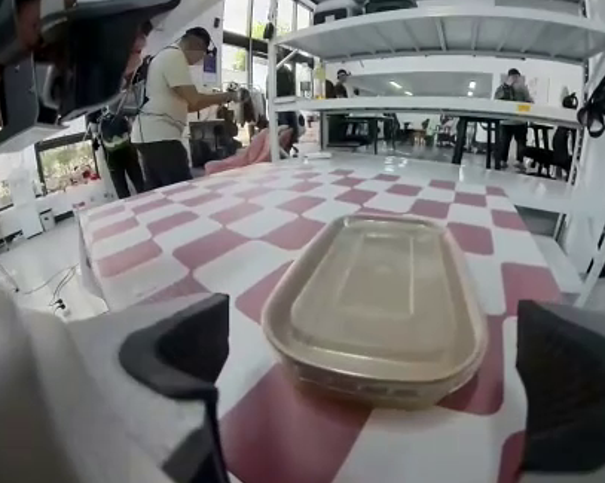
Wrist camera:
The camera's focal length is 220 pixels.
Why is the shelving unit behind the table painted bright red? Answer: It isn't red; it's white.
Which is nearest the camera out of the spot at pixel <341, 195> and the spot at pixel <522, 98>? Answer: The spot at pixel <341, 195>
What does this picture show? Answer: A beige oblong container sits on a checked tablecloth between dark gripper fingers, with people and white shelving in the background.
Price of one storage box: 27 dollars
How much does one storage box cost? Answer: One storage box costs 27 dollars.
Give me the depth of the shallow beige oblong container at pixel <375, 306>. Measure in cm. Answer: 16.5 cm
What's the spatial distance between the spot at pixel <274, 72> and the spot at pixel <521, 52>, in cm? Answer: 171.4 cm
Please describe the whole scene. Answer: A table with a red and white checked covering fills the middle of the view, and a shallow beige container rests on it between two dark gripper fingers. Behind it stands a white shelving unit in a bright room with large windows. A few people are standing in the background, including one in a light T-shirt and a dark cap on the left.
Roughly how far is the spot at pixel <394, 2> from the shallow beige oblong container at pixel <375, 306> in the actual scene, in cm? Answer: 155.1 cm
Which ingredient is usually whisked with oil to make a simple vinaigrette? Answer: Vinegar.
